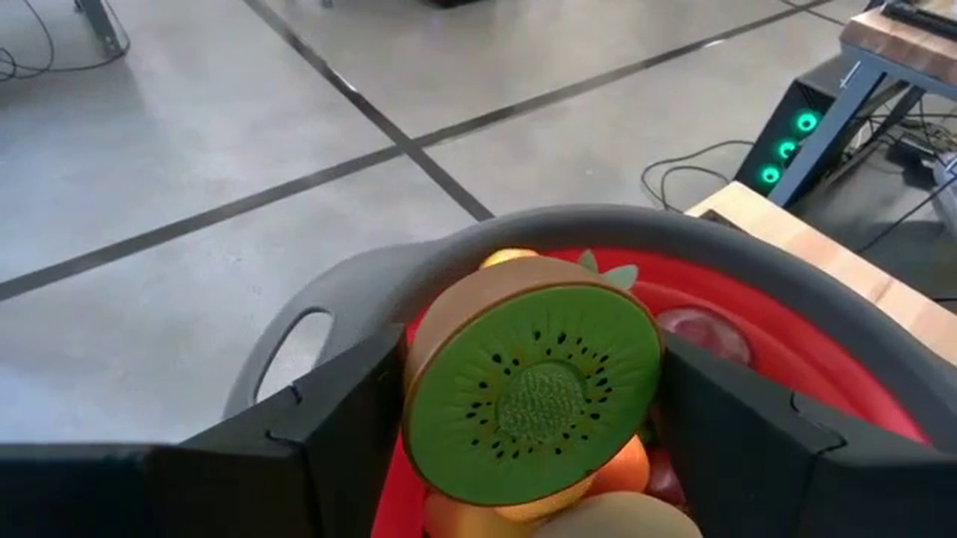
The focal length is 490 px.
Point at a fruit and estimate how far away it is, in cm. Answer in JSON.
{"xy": [622, 514], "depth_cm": 11.5}
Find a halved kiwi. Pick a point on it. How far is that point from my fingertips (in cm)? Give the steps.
Where the fingertips would meet: at (526, 357), depth ≈ 11.0 cm
Halved kiwi: at (533, 366), depth ≈ 8.2 cm
Ahead = object depth - fingertip depth = 8.2 - 11.0 = -2.8 cm
Right of the fingertips ≈ -0.1 cm
Down from the fingertips ≈ -0.3 cm
Straight-line distance = sqrt(ahead^2 + right^2 + down^2) = sqrt((-2.8)^2 + (-0.1)^2 + (-0.3)^2) = 2.8 cm
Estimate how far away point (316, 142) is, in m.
1.925
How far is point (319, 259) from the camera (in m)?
1.526
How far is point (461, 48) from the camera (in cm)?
259.9
